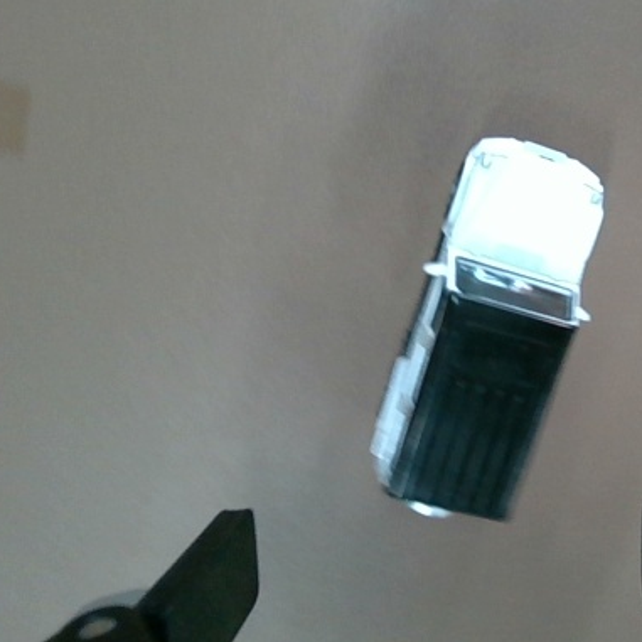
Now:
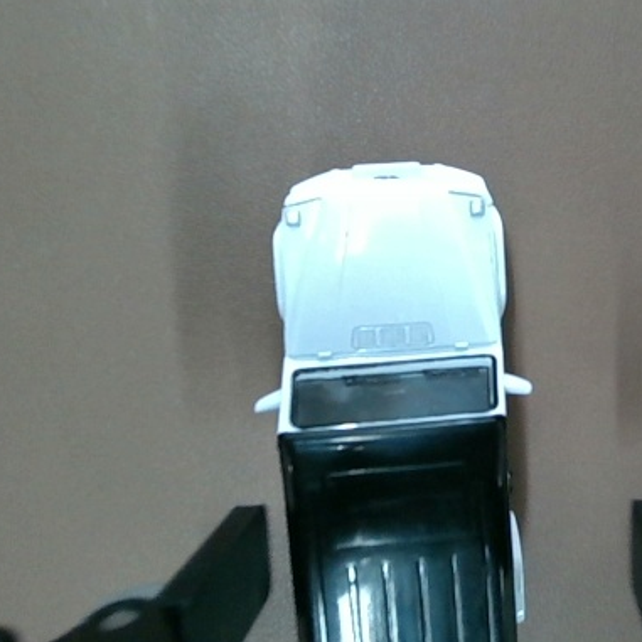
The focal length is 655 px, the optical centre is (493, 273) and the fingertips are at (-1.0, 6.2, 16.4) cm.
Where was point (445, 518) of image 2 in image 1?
[525, 373]
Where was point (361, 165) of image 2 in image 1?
[530, 142]
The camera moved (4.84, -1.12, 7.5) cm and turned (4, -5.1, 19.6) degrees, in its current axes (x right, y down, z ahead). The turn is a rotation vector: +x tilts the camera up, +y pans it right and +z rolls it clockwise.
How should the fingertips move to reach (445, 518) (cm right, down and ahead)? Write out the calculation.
Match in image 1: (525, 373)
Lens distortion: small
Corrected for the turn = (525, 373) rotated by (-4, 5.1, -19.6) degrees = (624, 394)
Parallax in x = 624 - 445 = 179 px
Pixels from centre = 624 - 493 = 131 px
Depth = (focal length × move right - pixels from centre × move ahead) / parallax = (655 × 4.84 - 131 × 7.5) / 179 = (3170.2 - 982.5) / 179 = 2187.7 / 179 = 12.2 cm
Right of the camera = (x - centre x) × depth / focal length = (445 - 493) × 12.2 / 655 = -0.9 cm
Down from the camera = (y - centre y) × depth / focal length = (518 - 273) × 12.2 / 655 = 4.6 cm
Offset = (right, down, depth) - fingertips = (-0.9, 4.6, 12.2) - (-1.0, 6.2, 16.4) = (0.1, -1.6, -4.2) cm
If I closed now, would that point be between the fingertips? no
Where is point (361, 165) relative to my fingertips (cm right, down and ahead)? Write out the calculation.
Match in image 1: (530, 142)
Lens distortion: small
Corrected for the turn = (530, 142) rotated by (-4, 5.1, -19.6) degrees = (549, 173)
Parallax in x = 549 - 361 = 188 px
Pixels from centre = 549 - 493 = 56 px
Depth = (focal length × move right - pixels from centre × move ahead) / parallax = (655 × 4.84 - 56 × 7.5) / 188 = (3170.2 - 420) / 188 = 2750.2 / 188 = 14.6 cm
Right of the camera = (x - centre x) × depth / focal length = (361 - 493) × 14.6 / 655 = -2.9 cm
Down from the camera = (y - centre y) × depth / focal length = (165 - 273) × 14.6 / 655 = -2.4 cm
Offset = (right, down, depth) - fingertips = (-2.9, -2.4, 14.6) - (-1.0, 6.2, 16.4) = (-1.9, -8.6, -1.8) cm
If I closed now, would that point be between the fingertips? no
